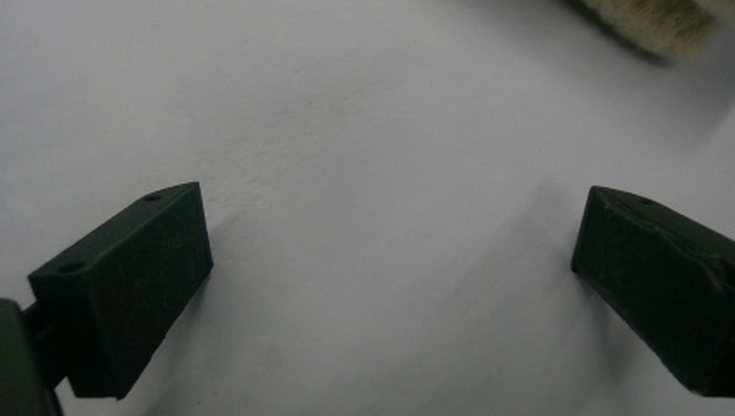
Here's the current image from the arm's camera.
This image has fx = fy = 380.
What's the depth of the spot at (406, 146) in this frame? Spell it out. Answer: Four inches
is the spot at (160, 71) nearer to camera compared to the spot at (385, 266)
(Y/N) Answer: N
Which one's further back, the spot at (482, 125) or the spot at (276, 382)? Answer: The spot at (482, 125)
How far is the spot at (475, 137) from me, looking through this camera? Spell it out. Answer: Five inches
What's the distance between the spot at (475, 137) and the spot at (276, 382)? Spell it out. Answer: Three inches
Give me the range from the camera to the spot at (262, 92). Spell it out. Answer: Five inches
